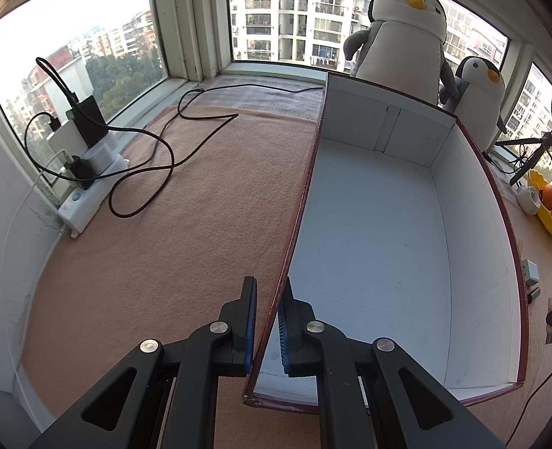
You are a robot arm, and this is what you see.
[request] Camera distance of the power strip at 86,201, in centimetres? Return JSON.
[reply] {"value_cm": 21.0}
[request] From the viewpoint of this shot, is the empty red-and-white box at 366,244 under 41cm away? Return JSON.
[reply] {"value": true}
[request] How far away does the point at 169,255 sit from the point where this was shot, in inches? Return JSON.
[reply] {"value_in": 8.1}
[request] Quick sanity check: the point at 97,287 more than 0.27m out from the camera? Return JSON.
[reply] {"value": false}
